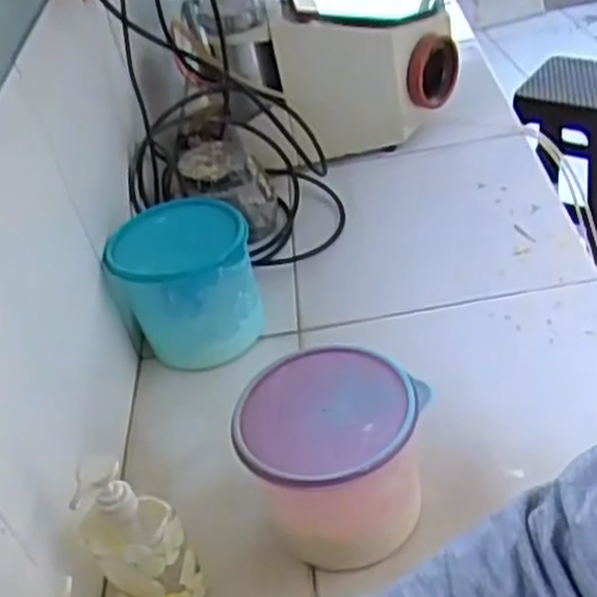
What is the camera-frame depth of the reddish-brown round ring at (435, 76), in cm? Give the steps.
Edge pixels: (432, 33), (432, 110)
Actual size across the view ~ 12.5 cm
Size in the image = 110 - 33 = 77 px
Focal length ~ 820 px
Distance = focal length * actual size / size in the image = 820 * 12.5 / 77 = 133.1 cm
